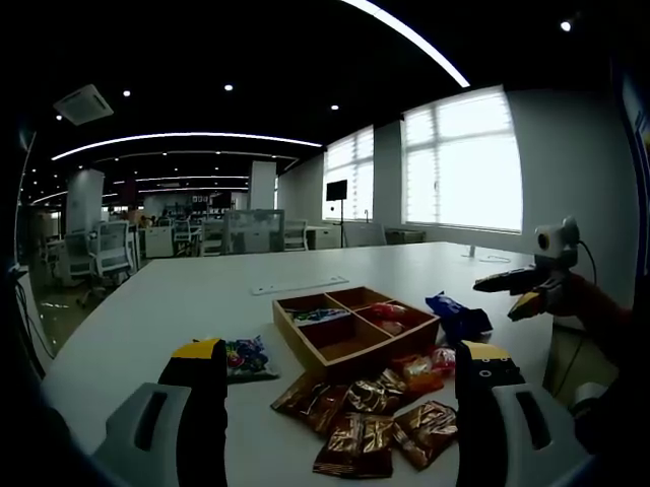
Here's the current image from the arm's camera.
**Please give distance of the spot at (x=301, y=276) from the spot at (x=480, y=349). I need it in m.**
0.637

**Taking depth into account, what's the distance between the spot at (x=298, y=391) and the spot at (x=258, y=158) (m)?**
6.101

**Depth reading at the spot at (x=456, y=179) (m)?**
2.270

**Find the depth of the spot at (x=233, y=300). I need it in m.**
0.449

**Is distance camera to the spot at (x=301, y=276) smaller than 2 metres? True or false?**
true

